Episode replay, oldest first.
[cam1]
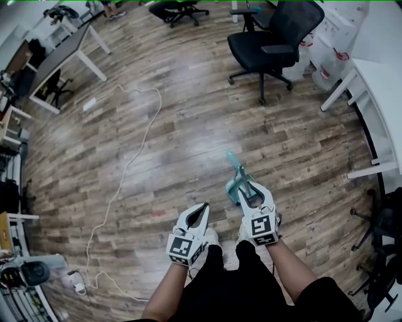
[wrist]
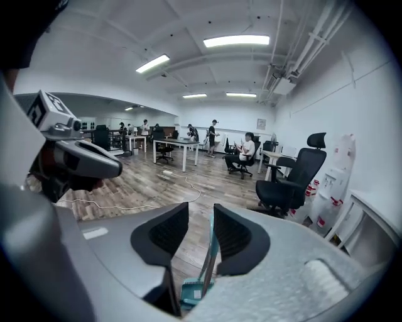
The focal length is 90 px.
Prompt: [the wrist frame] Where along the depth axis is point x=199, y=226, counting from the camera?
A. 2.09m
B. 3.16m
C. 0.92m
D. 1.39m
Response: C

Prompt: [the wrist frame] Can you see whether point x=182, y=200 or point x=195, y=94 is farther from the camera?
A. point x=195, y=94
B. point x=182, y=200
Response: A

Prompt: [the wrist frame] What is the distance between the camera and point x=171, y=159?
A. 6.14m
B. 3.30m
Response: B

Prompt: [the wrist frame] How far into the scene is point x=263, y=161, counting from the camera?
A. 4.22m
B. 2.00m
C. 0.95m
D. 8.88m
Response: A

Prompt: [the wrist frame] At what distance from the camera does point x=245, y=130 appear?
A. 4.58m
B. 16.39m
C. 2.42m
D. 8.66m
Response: A

